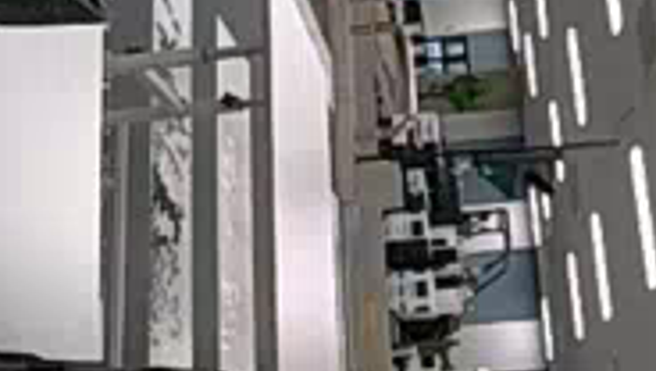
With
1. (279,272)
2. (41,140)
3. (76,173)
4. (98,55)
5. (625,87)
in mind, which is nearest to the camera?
(41,140)

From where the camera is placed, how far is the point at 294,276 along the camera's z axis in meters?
1.479

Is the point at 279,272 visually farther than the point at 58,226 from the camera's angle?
Yes

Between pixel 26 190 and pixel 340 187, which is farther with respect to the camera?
pixel 340 187

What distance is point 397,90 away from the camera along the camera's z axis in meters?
7.900

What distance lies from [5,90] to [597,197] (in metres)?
7.950

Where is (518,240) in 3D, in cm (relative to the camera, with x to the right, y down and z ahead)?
(253.4, 73.8, 1006.9)

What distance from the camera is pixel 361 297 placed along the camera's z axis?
711.4 centimetres

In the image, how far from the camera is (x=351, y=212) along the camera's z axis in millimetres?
7053

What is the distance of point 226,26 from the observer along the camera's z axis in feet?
12.658

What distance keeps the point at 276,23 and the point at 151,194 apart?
1.358m

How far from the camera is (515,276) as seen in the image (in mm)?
9971

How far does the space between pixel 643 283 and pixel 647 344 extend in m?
0.548

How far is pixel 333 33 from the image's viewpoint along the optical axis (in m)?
6.902

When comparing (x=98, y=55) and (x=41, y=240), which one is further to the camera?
(x=98, y=55)

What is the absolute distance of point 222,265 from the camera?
3459 mm

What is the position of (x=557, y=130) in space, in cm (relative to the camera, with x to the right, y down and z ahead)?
(240.3, -57.0, 795.0)

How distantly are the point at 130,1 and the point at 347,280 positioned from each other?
4548mm

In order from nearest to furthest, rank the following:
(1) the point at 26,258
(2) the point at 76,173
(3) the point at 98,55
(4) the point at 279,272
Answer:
(1) the point at 26,258 < (2) the point at 76,173 < (3) the point at 98,55 < (4) the point at 279,272

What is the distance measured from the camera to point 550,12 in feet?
25.849

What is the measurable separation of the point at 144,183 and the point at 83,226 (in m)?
2.051

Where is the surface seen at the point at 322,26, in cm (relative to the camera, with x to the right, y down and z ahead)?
(-2.9, -138.0, 691.0)

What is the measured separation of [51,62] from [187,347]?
239.3cm
